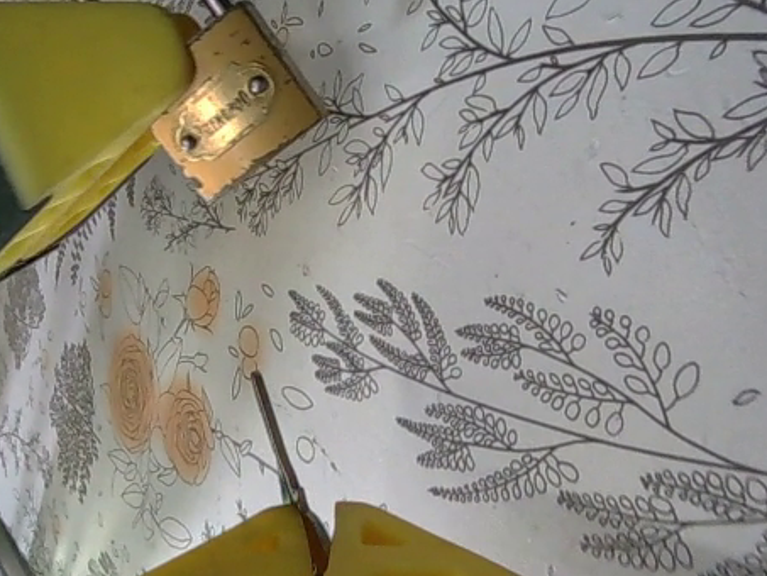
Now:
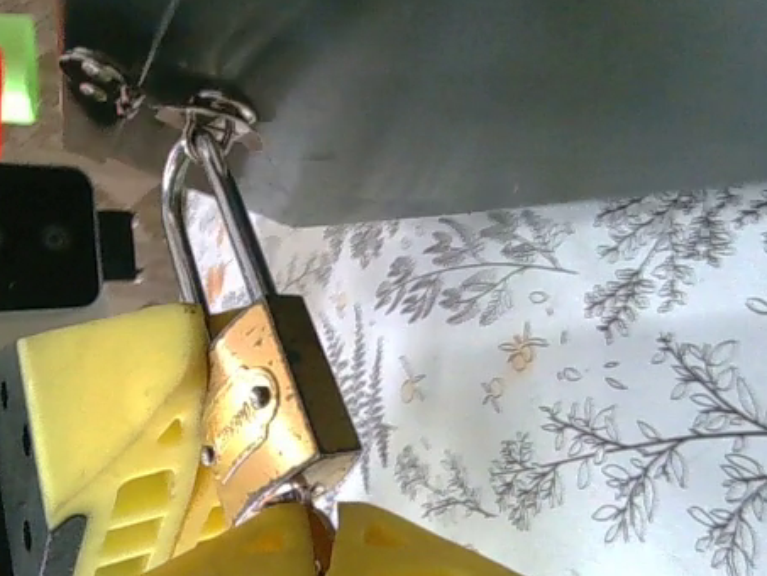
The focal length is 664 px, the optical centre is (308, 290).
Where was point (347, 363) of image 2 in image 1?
hidden
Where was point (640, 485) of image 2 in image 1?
[379, 154]
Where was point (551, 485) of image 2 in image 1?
[292, 179]
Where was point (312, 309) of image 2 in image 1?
hidden
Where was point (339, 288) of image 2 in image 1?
hidden
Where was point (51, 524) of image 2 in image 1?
moved
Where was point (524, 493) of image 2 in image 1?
[265, 196]
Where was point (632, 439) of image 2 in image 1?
[376, 106]
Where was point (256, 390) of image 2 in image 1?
moved
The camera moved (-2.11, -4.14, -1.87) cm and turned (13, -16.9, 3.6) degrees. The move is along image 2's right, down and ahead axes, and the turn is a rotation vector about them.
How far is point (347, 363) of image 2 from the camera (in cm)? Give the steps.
Match in image 1: hidden, so can't triangulate
Estimated depth: about 29.0 cm
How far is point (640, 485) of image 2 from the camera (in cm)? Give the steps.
Match in image 1: (379, 154)
Lens distortion: small
Corrected for the turn = (379, 154) rotated by (-13, 16.9, -3.6) degrees = (582, 292)
Shift in y = 292 - 485 = -193 px
Pixels from centre = 292 - 290 = 2 px
Depth = (focal length * move down - pixels from centre * move ahead) / shift = (664 * (-4.14) - 2 * (-1.87)) / (-193) = (-2748.96 - (-3.74)) / (-193) = -2745.22 / (-193) = 14.2 cm
